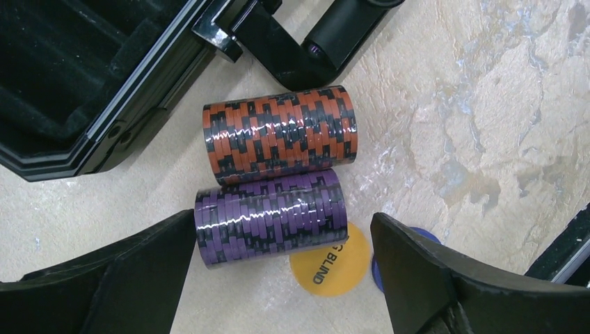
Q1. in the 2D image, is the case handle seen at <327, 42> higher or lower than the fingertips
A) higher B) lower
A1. A

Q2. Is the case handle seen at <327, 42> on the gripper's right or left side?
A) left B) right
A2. B

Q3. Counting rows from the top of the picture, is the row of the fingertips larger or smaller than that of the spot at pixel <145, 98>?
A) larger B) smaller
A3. A

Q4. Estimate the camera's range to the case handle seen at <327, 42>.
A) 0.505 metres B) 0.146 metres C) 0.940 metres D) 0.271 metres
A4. B

